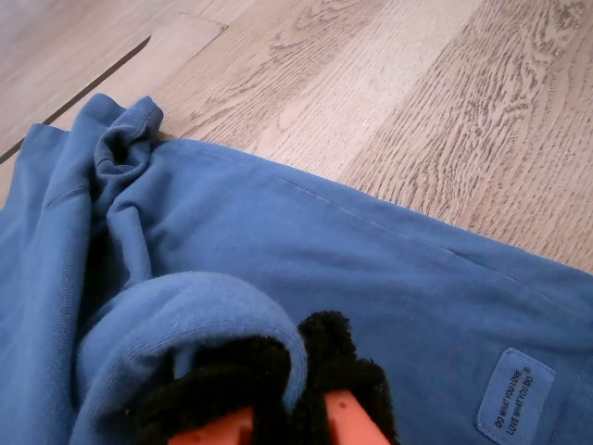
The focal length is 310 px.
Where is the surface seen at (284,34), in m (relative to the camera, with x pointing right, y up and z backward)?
(0.013, 0.163, -0.276)

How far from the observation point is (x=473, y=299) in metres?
0.137

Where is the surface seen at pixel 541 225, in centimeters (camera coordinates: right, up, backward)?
(12.7, -0.2, -14.6)

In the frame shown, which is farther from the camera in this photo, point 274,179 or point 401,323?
point 274,179

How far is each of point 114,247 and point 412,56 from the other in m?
0.239

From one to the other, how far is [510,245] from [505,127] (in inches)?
2.91

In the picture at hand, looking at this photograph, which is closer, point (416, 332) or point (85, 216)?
point (416, 332)

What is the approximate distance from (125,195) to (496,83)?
24.5 cm

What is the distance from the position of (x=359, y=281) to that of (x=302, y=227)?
4.3 centimetres

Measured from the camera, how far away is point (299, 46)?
26.2 cm

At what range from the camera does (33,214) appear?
0.750 feet

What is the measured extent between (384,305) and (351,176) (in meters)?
0.078

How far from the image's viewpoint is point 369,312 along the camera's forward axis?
0.483 ft

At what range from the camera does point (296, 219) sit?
0.597ft

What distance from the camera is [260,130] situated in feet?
0.745

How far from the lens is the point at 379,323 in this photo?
14.4 cm

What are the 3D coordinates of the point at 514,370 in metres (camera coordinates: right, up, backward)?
(0.095, -0.058, -0.122)

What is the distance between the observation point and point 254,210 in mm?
191

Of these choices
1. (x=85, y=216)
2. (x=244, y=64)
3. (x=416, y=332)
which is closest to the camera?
(x=416, y=332)

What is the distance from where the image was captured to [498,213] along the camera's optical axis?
0.155 metres

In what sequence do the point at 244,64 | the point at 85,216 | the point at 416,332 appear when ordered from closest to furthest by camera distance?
1. the point at 416,332
2. the point at 85,216
3. the point at 244,64

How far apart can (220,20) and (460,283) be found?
31.5 cm

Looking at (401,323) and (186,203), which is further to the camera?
(186,203)
